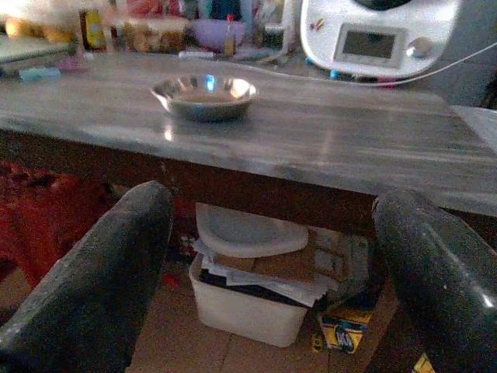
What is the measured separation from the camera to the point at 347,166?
31.1 centimetres

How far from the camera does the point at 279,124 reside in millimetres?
393

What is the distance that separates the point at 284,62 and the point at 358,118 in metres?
0.331

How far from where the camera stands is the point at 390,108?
48.3 centimetres

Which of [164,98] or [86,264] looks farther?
[164,98]

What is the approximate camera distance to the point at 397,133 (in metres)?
0.391

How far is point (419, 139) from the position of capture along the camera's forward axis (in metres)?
0.378

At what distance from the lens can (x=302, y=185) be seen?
315mm

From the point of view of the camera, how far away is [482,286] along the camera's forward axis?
5.8cm

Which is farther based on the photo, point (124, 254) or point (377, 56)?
point (377, 56)

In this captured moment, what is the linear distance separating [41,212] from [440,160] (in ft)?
2.233

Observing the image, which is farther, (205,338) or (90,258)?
(205,338)

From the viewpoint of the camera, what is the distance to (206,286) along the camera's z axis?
79.2 centimetres

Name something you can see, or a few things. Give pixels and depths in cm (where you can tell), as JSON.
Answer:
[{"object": "shiny metal bowl", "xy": [203, 97], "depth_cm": 43.9}, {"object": "grey table", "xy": [326, 149]}, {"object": "white bin", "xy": [248, 304], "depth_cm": 78.0}, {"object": "white appliance", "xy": [377, 35], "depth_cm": 59.3}]

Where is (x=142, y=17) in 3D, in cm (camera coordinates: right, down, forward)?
(-24.9, -38.4, 72.6)

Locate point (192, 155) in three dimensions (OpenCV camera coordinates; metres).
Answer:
(-0.059, -0.028, 0.327)

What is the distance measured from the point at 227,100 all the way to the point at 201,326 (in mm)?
721

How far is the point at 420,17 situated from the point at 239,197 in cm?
51.6
